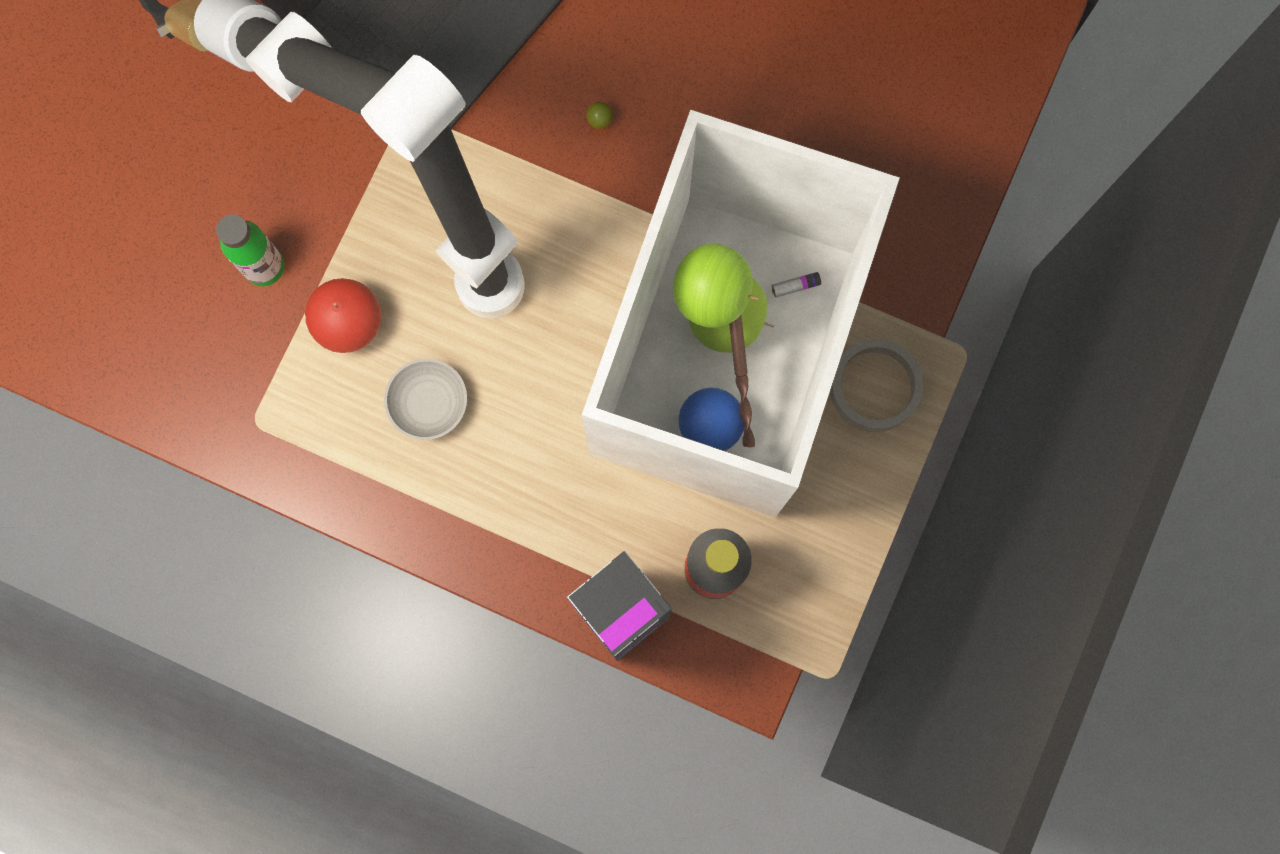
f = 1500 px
Find the depth of the bowl at (425, 399).
Around 1.55 metres.
What's the z-distance of the battery at (796, 284) from the camera?
Around 1.56 metres.
how far is the bowl at (425, 399) from the point at (661, 57) in real life
Around 0.45 metres.
Determine the distance from the point at (93, 567) to the battery at (796, 284).
Around 1.39 metres.
Depth estimate for the ball at (599, 115), please.
Around 1.58 metres.
